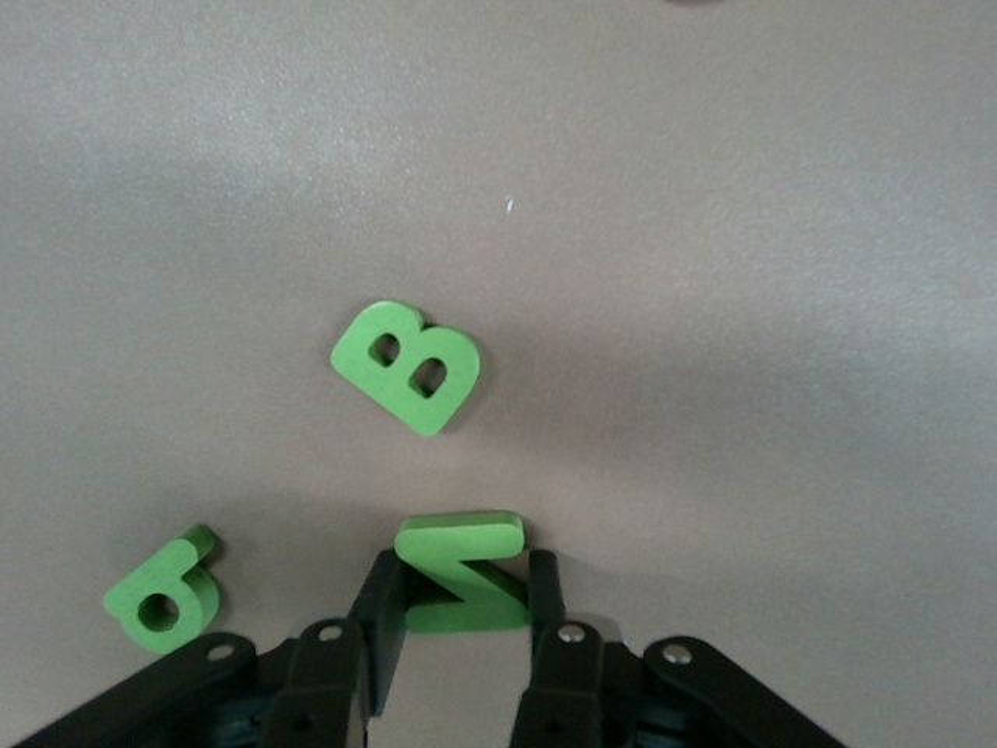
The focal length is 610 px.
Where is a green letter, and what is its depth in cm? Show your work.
Position in the image: (385, 381)
Opposite edges: (356, 320), (463, 400)
Span in pixels = √((463 − 356)² + (400 − 320)²) = 134 px
Physical span ≈ 3.1 cm
Depth = focal length × physical span ÷ span in pixels = 610 × 3.1 ÷ 134 = 14.1 cm
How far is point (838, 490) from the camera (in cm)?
15.1
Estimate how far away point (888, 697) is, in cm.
16.3
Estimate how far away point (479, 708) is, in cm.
16.8
